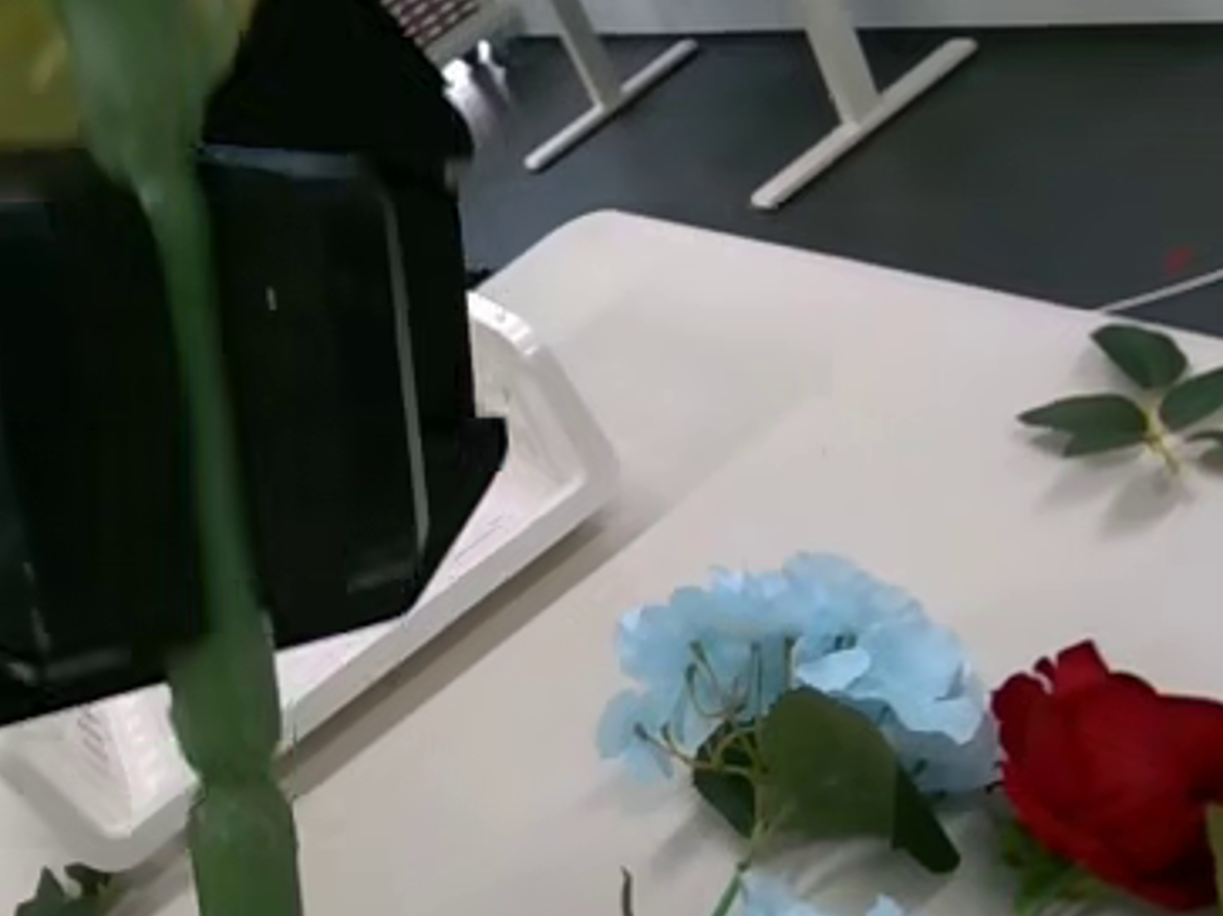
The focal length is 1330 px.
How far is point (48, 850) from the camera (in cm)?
81.2
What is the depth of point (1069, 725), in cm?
42.9
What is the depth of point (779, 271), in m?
0.89
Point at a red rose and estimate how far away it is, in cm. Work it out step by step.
Location: (1120, 779)
Opposite edges: (1075, 861), (1153, 689)
Apparent size = √((1153 - 1075)² + (861 - 689)²) = 189 px
Actual size ≈ 6.2 cm
Depth = focal length · actual size / apparent size = 1330 · 6.2 / 189 = 43.6 cm
